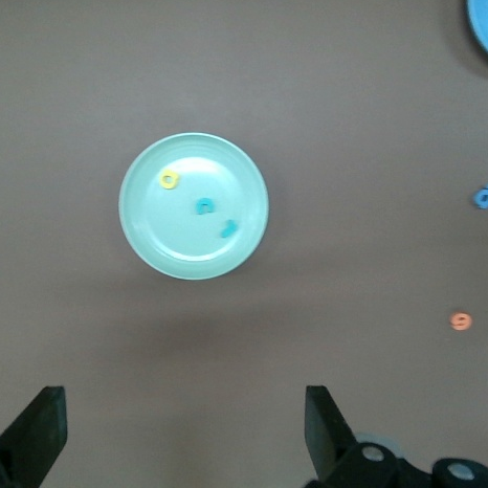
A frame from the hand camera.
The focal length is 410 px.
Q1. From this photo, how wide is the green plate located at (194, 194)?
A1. My estimate is 0.20 m.

